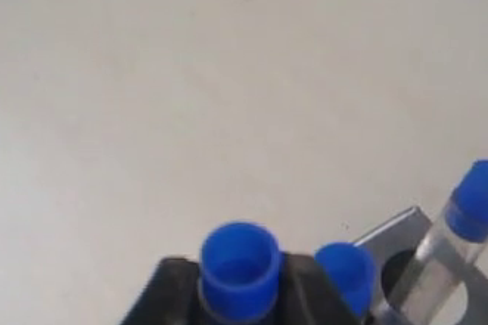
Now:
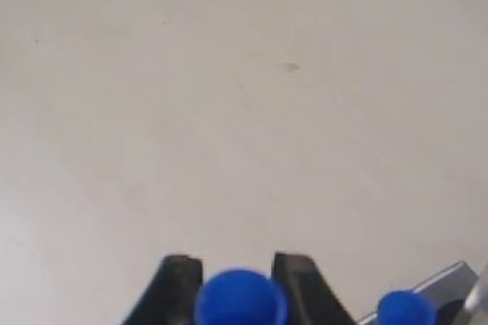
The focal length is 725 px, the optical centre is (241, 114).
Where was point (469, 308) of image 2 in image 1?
[420, 257]
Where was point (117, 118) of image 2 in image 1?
[54, 50]
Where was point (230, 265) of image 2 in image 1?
[175, 207]
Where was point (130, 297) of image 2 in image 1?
[65, 244]
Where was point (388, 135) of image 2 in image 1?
[347, 67]
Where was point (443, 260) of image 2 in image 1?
[400, 199]
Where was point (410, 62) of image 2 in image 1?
out of view
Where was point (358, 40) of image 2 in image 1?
out of view
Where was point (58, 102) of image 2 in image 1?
out of view
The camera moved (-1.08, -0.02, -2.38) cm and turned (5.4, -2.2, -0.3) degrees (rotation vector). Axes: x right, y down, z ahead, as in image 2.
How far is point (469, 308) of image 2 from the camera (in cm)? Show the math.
In image 1: (420, 257)
Lens distortion: small
With the camera's turn undone = (420, 257) rotated by (-5.4, 2.2, 0.3) degrees = (454, 333)
Parallax in y = 333 − 308 = 25 px
Pixels from centre = 333 − 114 = 219 px
Depth = (focal length × move down − pixels from centre × move ahead) / parallax = (725 × (-0.02) − 219 × (-2.38)) / 25 = (-14.5 − (-521.22)) / 25 = 506.72 / 25 = 20.3 cm
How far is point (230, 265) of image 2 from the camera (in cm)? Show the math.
In image 1: (175, 207)
Lens distortion: small
With the camera's turn undone = (175, 207) rotated by (-5.4, 2.2, 0.3) degrees = (201, 277)
Parallax in x = 201 − 230 = -29 px
Pixels from centre = 201 − 241 = -40 px
Depth = (focal length × move right − pixels from centre × move ahead) / parallax = (725 × (-1.08) − (-40) × (-2.38)) / (-29) = (-783 − 95.2) / (-29) = -878.2 / (-29) = 30.3 cm
